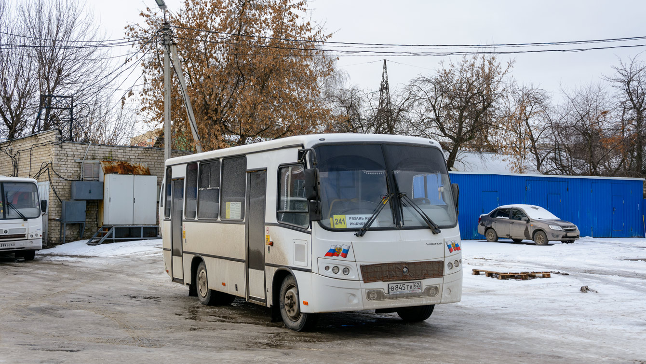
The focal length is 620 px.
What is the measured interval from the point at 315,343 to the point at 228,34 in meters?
23.1

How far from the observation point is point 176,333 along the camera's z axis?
8.02 metres

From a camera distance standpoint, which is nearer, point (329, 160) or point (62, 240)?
point (329, 160)

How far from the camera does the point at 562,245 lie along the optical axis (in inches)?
859

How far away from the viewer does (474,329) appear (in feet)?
27.5

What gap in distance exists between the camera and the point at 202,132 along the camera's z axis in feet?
92.5

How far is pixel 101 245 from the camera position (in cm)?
2372

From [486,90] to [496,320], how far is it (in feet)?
87.6

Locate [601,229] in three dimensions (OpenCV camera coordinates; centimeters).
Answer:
(1259, 215, 2791)

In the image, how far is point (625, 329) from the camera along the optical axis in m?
8.37

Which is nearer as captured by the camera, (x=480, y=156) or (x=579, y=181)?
(x=579, y=181)

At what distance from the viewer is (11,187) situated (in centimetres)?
1964

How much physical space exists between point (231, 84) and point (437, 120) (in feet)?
38.9

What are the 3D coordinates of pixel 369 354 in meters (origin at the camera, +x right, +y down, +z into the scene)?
(0.50, 1.85, 6.63)

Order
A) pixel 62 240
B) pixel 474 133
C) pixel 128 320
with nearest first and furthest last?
1. pixel 128 320
2. pixel 62 240
3. pixel 474 133

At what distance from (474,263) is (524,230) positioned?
697 centimetres

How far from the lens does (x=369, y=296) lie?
24.5 ft

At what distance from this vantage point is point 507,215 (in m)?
23.8

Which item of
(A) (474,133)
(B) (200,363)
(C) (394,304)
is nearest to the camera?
(B) (200,363)

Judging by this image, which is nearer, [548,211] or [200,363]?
[200,363]

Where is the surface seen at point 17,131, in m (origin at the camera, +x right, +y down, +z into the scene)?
(-18.24, -3.00, 36.81)

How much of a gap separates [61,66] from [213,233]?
31.1 m

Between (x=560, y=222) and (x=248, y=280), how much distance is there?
16835mm
